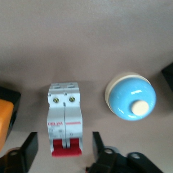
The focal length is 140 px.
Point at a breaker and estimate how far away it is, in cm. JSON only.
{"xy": [64, 118], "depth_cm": 14.2}
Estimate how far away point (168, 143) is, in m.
0.243
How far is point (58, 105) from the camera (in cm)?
15.6
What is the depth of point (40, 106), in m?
0.206
